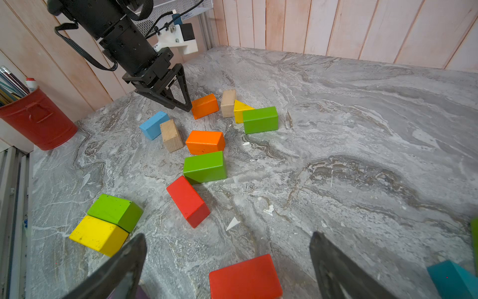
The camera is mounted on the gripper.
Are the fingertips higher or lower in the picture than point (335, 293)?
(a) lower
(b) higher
(b)
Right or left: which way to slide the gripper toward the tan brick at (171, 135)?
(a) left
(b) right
(a)
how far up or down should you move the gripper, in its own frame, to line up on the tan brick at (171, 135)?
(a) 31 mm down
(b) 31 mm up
(a)
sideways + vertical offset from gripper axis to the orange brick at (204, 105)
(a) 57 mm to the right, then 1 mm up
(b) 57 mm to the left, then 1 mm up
(b)
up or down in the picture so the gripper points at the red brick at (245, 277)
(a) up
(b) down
(b)
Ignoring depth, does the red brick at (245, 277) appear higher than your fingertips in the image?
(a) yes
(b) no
(b)
